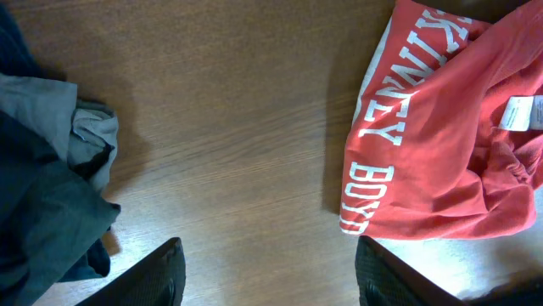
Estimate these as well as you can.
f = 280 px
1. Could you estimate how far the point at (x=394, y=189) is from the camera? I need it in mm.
Around 284 millimetres.
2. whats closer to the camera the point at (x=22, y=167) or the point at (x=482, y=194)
I'd say the point at (x=22, y=167).
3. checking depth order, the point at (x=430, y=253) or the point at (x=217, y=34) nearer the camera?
Looks like the point at (x=217, y=34).
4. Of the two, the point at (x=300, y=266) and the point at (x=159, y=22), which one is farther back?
I think the point at (x=300, y=266).
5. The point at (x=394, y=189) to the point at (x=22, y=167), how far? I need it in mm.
322 millimetres or so.
